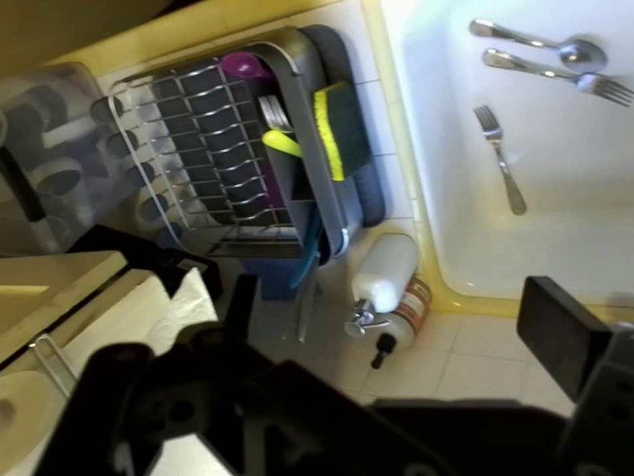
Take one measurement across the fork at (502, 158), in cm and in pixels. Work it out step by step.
True span ≈ 20.1 cm
Opposite edges: (482, 106), (523, 214)
Span in pixels = √((523 - 482)² + (214 - 106)²) = 116 px
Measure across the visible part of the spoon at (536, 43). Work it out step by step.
True span ≈ 19.0 cm
Opposite edges: (469, 27), (607, 62)
Span in pixels = √((607 - 469)² + (62 - 27)²) = 142 px
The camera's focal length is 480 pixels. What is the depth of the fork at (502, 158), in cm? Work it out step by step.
Distance = focal length · true span / span in pixels = 480 · 20.1 / 116 = 83.2 cm
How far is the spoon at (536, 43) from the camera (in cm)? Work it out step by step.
Distance = focal length · true span / span in pixels = 480 · 19.0 / 142 = 64.2 cm
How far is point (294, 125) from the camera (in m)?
0.581
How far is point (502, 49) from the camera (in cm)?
71.2
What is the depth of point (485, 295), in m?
0.786
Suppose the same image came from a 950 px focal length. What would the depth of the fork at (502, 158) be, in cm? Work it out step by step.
Distance = focal length · true span / span in pixels = 950 · 20.1 / 116 = 164.6 cm
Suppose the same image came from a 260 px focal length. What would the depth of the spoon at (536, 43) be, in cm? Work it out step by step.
Distance = focal length · true span / span in pixels = 260 · 19.0 / 142 = 34.8 cm
